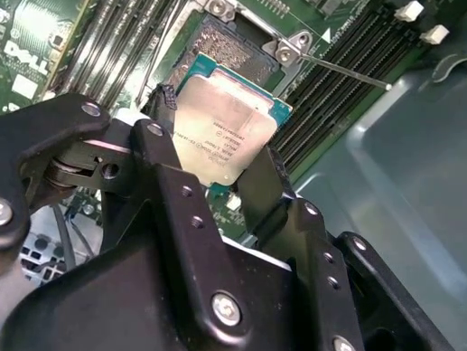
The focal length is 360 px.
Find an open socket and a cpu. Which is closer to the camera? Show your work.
Open socket: at (228, 41), depth ≈ 20.1 cm
Cpu: at (226, 130), depth ≈ 15.1 cm
Comparison: 15.1 < 20.1
Answer: cpu
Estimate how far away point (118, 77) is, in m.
0.213
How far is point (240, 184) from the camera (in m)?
0.161
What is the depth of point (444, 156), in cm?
16.6
